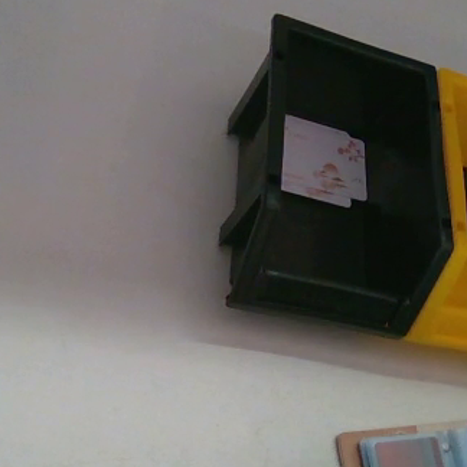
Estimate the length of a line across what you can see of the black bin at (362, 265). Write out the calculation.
Actual size ≈ 18.1 cm
Edge pixels: (317, 315), (365, 44)
Size in pixels = √((365 - 317)² + (315 - 44)²) = 275 px
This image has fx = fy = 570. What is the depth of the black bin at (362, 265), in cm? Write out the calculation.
Distance = focal length × actual size / size in pixels = 570 × 18.1 / 275 = 37.5 cm
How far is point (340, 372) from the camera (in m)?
0.368
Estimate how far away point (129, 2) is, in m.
0.422
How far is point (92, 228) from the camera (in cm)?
35.4
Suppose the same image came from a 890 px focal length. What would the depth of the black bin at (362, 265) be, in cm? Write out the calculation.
Distance = focal length × actual size / size in pixels = 890 × 18.1 / 275 = 58.6 cm
